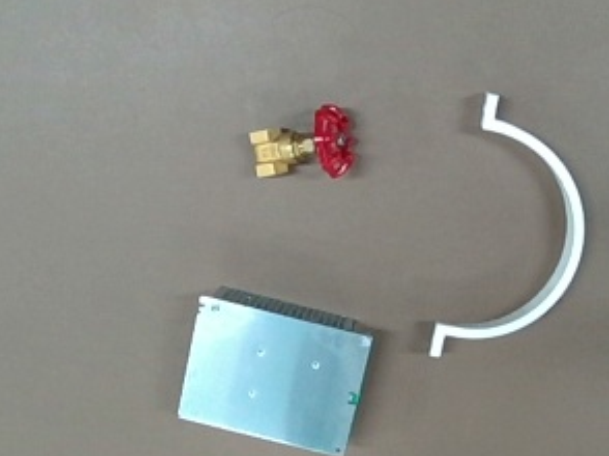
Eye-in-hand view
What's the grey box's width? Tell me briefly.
roughly 0.131 metres

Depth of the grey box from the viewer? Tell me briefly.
About 0.596 metres from the camera.

